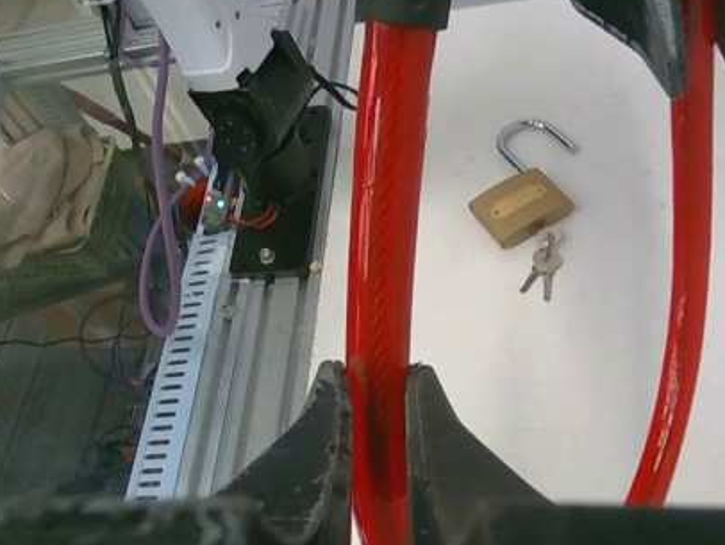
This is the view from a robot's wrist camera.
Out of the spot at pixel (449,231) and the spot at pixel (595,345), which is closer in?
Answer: the spot at pixel (595,345)
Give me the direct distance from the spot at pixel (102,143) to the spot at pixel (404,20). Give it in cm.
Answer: 102.0 centimetres
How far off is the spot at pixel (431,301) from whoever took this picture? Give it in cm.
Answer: 53.2 centimetres
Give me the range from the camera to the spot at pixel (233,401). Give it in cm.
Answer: 52.6 centimetres
